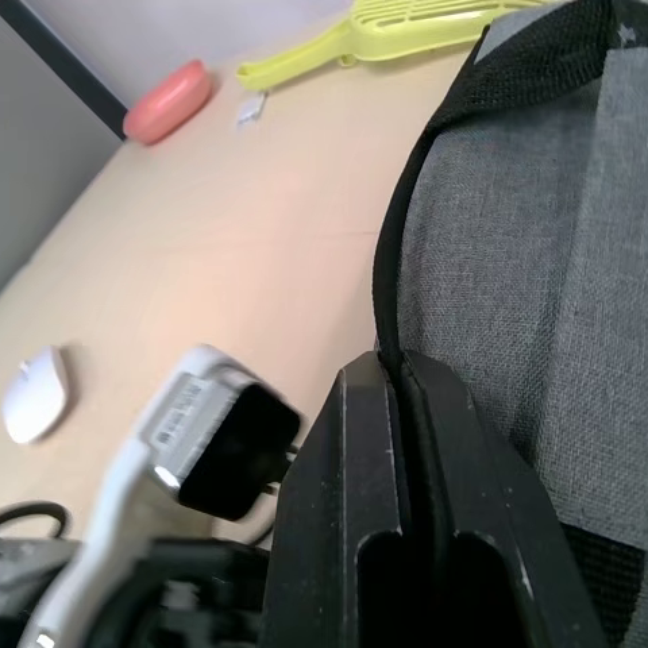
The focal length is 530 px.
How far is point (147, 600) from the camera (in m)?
0.14
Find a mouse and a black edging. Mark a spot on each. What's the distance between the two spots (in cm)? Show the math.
Mouse: pixel (37, 394), depth ≈ 43.2 cm
Black edging: pixel (39, 33), depth ≈ 91.4 cm
Gap in the image plane ≈ 62.4 cm
Depth gap = 91.4 - 43.2 = 48.2 cm
Straight-line distance = √(gap in the image plane² + depth gap²) = √(62.4² + 48.2²) = 78.8 cm
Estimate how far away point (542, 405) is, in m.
0.09
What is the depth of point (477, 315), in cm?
10.7
